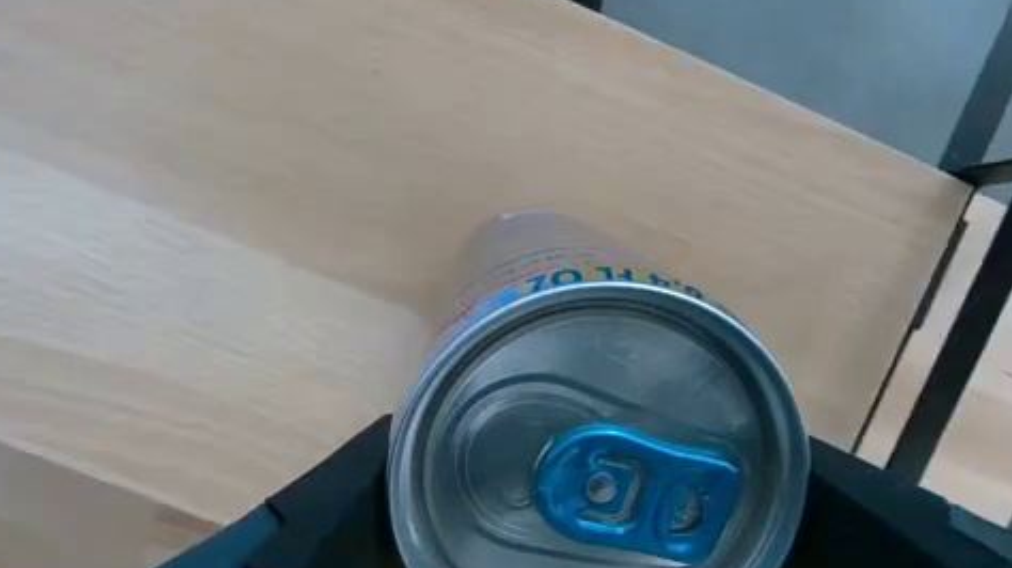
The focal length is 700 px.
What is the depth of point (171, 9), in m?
0.20
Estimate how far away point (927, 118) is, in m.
1.10
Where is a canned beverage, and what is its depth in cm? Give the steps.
Location: (598, 462)
Endpoints: (415, 389), (792, 538)
Size in pixels = √((792 − 415)² + (538 − 389)²) = 405 px
True size ≈ 5.0 cm
Depth = focal length × true size / size in pixels = 700 × 5.0 / 405 = 8.6 cm
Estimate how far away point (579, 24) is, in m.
0.21
